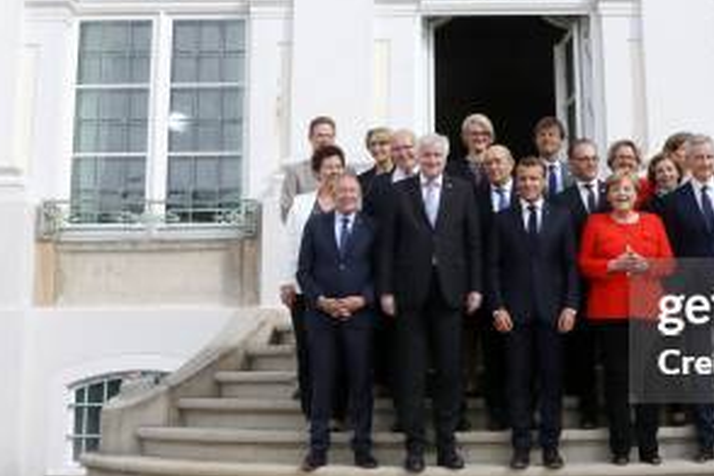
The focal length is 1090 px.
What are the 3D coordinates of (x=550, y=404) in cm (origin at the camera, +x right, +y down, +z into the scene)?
(112, 97, 633)

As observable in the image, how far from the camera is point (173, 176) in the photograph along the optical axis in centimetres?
1018

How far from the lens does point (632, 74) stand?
977cm

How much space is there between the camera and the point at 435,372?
6529mm

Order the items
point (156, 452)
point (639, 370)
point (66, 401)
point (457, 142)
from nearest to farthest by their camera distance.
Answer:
1. point (639, 370)
2. point (156, 452)
3. point (66, 401)
4. point (457, 142)

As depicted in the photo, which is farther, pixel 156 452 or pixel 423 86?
pixel 423 86

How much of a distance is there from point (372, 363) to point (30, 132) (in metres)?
4.94

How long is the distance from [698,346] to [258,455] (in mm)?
2829

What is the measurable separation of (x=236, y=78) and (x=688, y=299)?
5.28 metres

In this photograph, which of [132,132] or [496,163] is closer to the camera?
[496,163]

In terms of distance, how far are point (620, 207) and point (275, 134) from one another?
14.2 feet

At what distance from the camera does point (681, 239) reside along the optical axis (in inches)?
257

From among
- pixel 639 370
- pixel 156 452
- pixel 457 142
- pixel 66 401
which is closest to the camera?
pixel 639 370

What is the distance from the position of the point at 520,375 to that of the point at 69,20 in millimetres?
6079

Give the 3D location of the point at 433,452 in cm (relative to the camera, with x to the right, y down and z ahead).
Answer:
(47, 131, 674)

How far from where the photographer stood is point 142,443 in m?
7.76

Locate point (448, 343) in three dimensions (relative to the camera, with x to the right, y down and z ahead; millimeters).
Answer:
(535, 615, 6398)

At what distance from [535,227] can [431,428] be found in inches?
58.9

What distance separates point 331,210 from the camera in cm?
665

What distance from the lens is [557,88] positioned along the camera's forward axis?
10749mm

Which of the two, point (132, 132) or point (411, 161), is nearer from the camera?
point (411, 161)

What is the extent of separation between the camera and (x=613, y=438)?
634 centimetres

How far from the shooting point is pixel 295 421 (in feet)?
24.5
